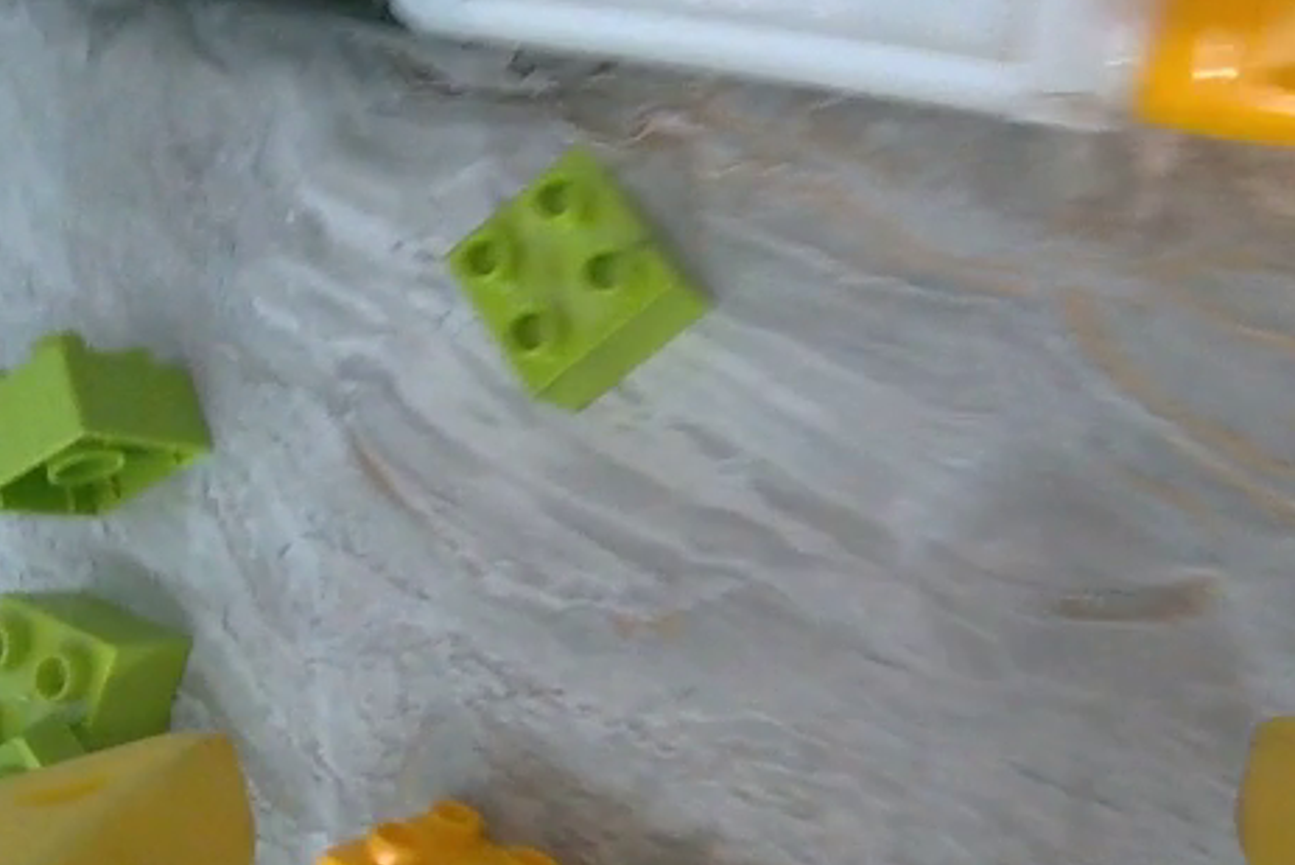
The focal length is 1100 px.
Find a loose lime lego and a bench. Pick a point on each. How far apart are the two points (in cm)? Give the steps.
Loose lime lego: at (571, 275), depth ≈ 18.1 cm
Bench: at (955, 530), depth ≈ 17.6 cm
Gap in the image plane ≈ 7.5 cm
Depth gap = 18.1 - 17.6 = 0.5 cm
Total distance = sqrt(gap in the image plane^2 + depth gap^2) = sqrt(7.5^2 + 0.5^2) = 7.5 cm
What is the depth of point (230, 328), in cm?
22.5
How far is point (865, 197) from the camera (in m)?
0.190
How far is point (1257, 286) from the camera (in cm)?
16.9
